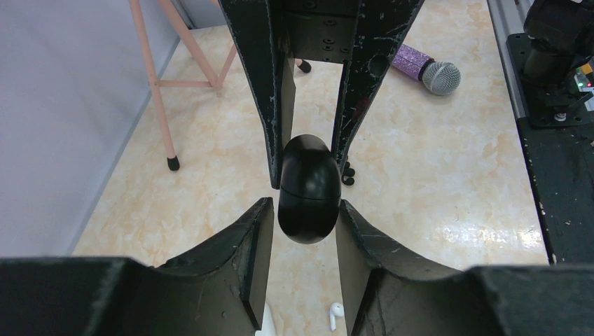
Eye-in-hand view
Is it the closed black charging case @ (309, 187) or the spot at (402, 238) that's farther from the camera?
=> spot at (402, 238)
distance from camera to the spot at (464, 80) in centimeters? Digits only.
=> 50.4
Depth reading at the spot at (482, 111) in centimeters? Digits only.
=> 46.8
How far off is the spot at (411, 186) from whoever took this picture in centimeters? Digits only.
=> 43.4
Which is further off, the spot at (339, 122) or the spot at (563, 196)?
=> spot at (563, 196)
What's the depth of the spot at (282, 281) in this frame in centimeters? Digits only.
=> 40.9
